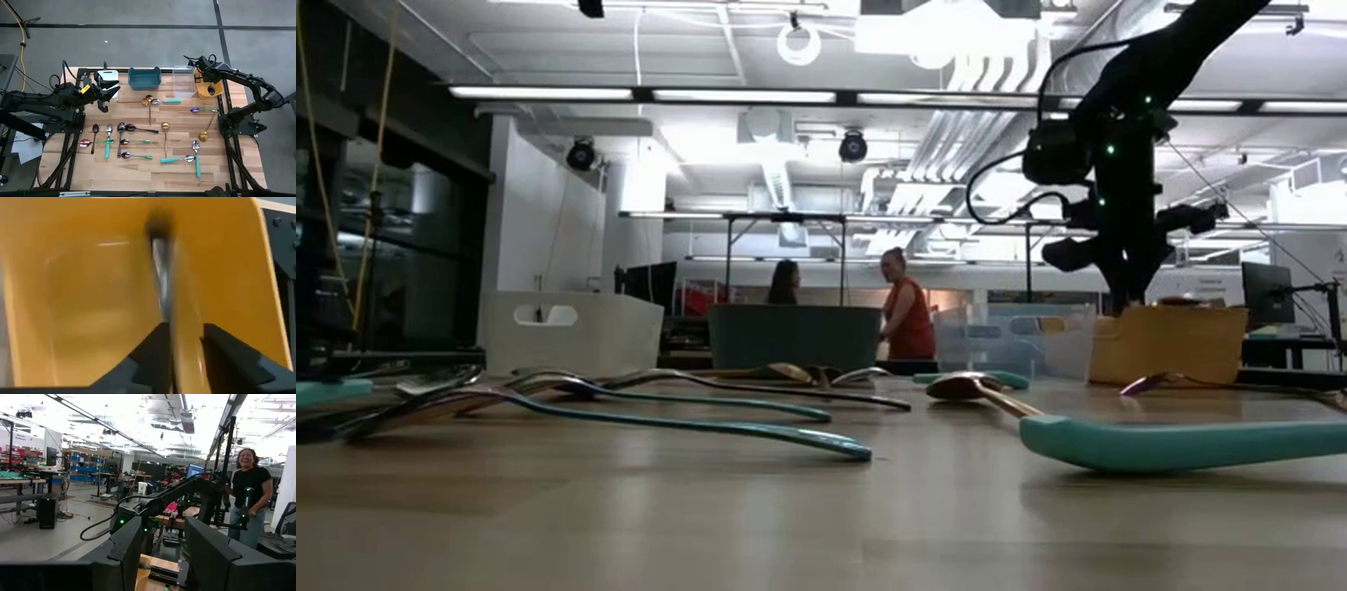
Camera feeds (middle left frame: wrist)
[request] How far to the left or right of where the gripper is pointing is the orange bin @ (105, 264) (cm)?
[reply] 5.6 cm left
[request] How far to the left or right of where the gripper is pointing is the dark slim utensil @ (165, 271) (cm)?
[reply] 1.1 cm left
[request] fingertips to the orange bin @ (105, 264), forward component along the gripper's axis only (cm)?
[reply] 9.1 cm
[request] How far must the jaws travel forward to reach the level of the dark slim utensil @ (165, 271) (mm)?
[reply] 97 mm
